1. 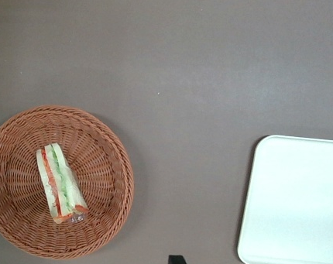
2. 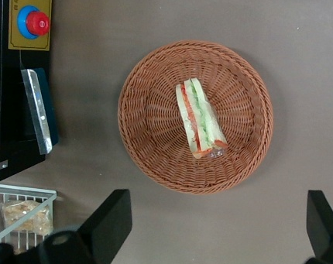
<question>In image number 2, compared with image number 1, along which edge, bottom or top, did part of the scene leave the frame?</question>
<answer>top</answer>
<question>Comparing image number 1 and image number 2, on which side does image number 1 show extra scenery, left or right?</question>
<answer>right</answer>
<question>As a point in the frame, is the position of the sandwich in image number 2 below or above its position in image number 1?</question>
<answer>above</answer>
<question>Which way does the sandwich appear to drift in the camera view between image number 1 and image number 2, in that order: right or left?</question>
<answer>right</answer>
